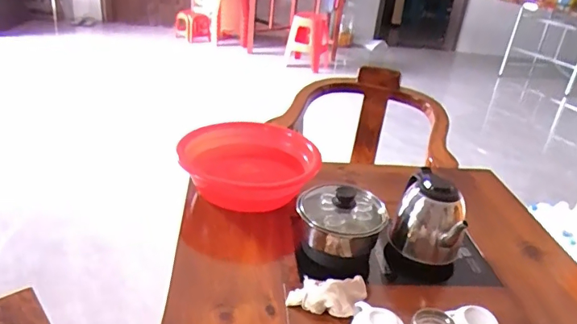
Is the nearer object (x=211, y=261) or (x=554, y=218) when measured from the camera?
(x=211, y=261)

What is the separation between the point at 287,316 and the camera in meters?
0.742

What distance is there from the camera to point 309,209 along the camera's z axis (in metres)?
0.927

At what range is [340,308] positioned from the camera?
0.733 meters

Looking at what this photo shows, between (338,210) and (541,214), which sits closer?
(338,210)

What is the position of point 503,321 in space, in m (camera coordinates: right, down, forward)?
(0.369, 0.275, 0.809)

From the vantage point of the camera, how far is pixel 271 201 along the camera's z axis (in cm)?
95.3

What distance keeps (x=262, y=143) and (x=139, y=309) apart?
3.098ft

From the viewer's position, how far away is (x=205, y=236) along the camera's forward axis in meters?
1.031

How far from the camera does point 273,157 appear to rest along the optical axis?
1.161 metres

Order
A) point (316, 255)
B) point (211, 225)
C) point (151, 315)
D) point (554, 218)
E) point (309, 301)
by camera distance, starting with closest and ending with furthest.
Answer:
1. point (309, 301)
2. point (316, 255)
3. point (211, 225)
4. point (151, 315)
5. point (554, 218)

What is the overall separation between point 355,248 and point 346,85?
3.363 ft

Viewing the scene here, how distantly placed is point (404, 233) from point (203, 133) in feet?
1.701

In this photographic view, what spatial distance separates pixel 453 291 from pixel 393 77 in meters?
1.087

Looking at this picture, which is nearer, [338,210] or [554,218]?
[338,210]

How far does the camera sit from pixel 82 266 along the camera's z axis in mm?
1764

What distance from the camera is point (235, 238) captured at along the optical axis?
1.018 metres

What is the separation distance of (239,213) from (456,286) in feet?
1.446

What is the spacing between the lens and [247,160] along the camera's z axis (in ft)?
3.824

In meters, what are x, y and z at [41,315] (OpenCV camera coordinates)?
(-0.560, 0.348, 1.068)

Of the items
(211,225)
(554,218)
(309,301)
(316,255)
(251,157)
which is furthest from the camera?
(554,218)

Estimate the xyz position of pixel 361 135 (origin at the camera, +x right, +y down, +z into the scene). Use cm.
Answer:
(28.6, -10.6, 185.1)

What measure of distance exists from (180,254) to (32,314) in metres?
0.418
